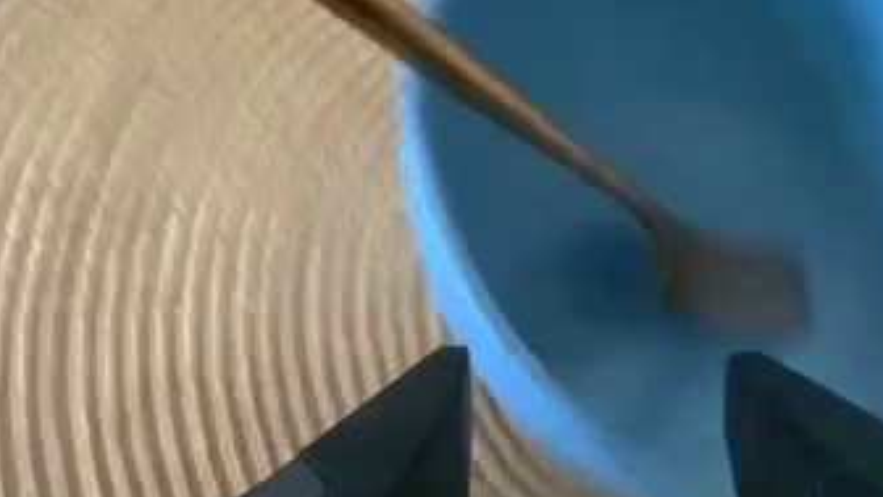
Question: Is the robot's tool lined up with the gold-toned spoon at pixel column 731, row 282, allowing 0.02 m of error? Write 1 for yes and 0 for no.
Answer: 0

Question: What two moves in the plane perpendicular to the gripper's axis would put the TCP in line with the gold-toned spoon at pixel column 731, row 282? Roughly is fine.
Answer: It's 0.04 m right and 0.02 m down.

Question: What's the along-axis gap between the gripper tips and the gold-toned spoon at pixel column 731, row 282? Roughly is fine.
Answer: It's 0.09 m.

